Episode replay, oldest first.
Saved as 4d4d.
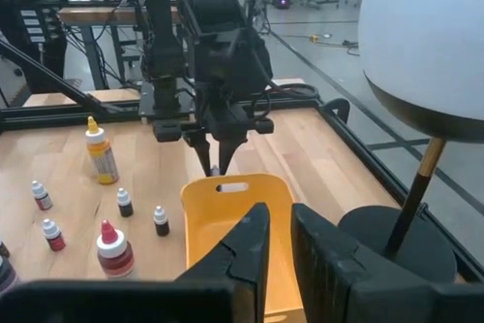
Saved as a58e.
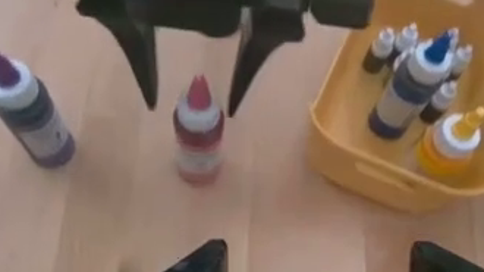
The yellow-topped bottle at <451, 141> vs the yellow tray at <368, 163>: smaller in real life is the yellow-topped bottle.
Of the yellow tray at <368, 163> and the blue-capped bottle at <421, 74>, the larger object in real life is the yellow tray.
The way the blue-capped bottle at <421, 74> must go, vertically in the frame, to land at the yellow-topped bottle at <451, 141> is down.
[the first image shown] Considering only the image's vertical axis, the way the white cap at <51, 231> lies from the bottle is down.
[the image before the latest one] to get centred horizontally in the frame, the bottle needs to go right.
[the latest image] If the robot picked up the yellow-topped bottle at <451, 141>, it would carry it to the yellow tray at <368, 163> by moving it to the left in the frame.
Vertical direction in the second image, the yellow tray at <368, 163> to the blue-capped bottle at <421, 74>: up.
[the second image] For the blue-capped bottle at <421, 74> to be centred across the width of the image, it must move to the left.
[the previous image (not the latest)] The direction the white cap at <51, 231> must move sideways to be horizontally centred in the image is right.
